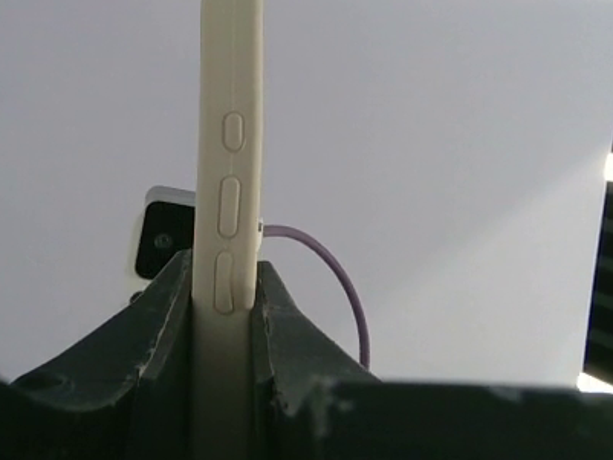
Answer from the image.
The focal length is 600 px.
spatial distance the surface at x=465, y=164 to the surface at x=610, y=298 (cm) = 200
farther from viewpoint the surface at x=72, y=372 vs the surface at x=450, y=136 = surface at x=450, y=136
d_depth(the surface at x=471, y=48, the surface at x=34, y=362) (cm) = 12
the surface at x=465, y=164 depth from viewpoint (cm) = 84
